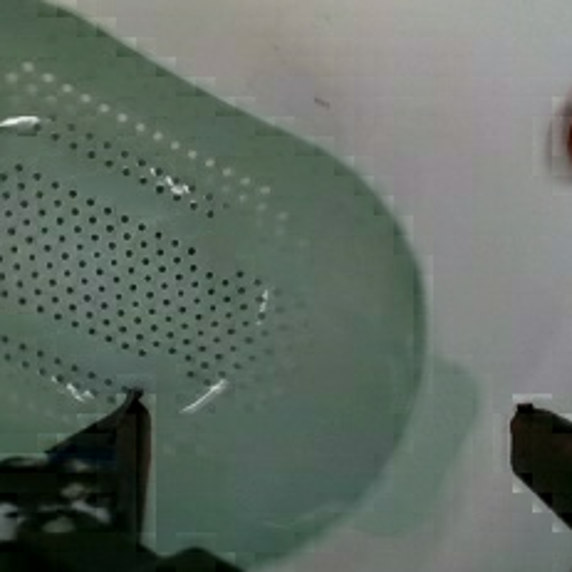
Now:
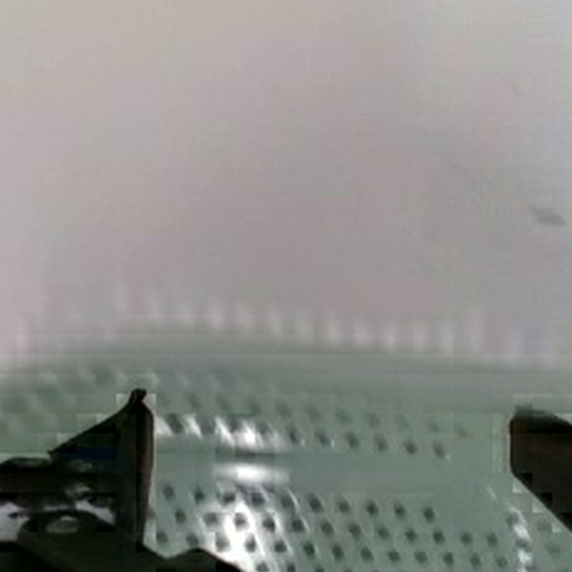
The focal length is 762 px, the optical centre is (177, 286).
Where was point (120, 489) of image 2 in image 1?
on the gripper
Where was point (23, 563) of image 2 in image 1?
on the gripper
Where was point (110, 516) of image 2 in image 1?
on the gripper
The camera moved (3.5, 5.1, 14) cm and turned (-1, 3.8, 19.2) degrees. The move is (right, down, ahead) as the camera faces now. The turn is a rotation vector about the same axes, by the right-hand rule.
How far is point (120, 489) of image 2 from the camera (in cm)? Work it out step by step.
Same point in image 1: it moves with the camera, so can't triangulate
Depth by eye ≈ 11.6 cm
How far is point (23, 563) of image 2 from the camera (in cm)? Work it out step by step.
Same point in image 1: it moves with the camera, so can't triangulate
Depth by eye ≈ 10.0 cm
